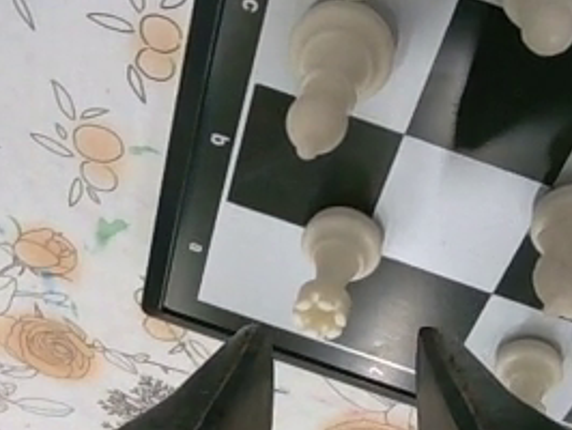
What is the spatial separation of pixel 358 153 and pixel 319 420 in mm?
109

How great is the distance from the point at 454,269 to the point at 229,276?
5.4 cm

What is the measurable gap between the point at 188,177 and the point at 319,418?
0.327ft

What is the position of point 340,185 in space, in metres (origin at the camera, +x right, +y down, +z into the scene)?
(0.012, -0.006, 0.180)

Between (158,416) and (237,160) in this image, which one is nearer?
(158,416)

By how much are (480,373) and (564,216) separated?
0.185 ft

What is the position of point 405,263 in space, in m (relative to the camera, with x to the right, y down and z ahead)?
(0.027, 0.011, 0.188)

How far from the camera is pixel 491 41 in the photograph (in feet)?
0.500

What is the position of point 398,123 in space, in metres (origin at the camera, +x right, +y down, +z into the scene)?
(0.023, -0.018, 0.167)

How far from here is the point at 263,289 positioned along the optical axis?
8.02 inches

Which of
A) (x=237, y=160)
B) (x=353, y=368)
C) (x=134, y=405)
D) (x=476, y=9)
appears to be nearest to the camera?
(x=476, y=9)

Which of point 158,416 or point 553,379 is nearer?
point 158,416

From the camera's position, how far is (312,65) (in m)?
0.151

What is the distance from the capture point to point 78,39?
195 millimetres

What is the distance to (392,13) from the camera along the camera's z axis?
0.506ft

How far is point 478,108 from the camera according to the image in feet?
0.528

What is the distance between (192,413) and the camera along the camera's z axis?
103mm

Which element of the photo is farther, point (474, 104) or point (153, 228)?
point (153, 228)

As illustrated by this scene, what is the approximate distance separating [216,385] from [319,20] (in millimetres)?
73

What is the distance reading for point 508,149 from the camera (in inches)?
6.47

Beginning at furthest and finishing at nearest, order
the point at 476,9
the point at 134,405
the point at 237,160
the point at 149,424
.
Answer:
1. the point at 134,405
2. the point at 237,160
3. the point at 476,9
4. the point at 149,424

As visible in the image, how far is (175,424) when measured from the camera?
100 millimetres
